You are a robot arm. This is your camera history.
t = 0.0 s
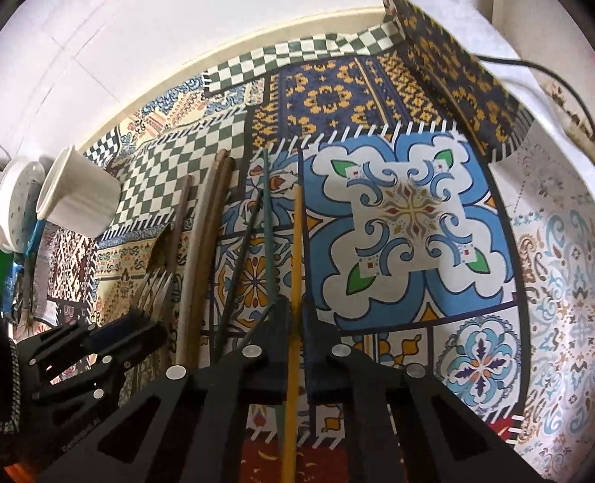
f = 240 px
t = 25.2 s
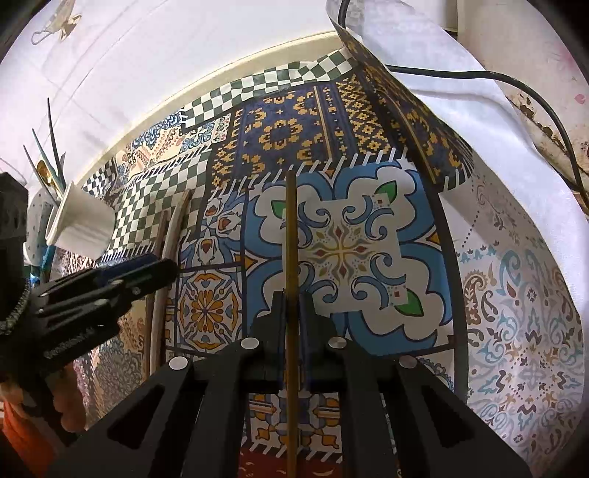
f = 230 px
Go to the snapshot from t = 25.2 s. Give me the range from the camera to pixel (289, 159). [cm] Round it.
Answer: 18
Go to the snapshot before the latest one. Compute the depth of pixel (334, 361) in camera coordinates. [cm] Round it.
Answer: 7
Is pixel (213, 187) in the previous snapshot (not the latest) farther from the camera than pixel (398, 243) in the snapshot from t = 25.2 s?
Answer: Yes
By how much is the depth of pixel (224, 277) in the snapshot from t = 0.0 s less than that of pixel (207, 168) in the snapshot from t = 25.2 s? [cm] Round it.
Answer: 5
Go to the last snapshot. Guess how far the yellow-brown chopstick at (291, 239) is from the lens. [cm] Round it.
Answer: 13
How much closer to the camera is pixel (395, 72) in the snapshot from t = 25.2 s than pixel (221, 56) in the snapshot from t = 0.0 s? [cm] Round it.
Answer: 8
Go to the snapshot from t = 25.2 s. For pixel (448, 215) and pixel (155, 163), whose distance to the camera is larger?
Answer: pixel (155, 163)
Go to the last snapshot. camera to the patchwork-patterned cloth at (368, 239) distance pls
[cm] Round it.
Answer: 13
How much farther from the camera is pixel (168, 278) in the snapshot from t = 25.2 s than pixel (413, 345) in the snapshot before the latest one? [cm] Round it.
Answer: 3
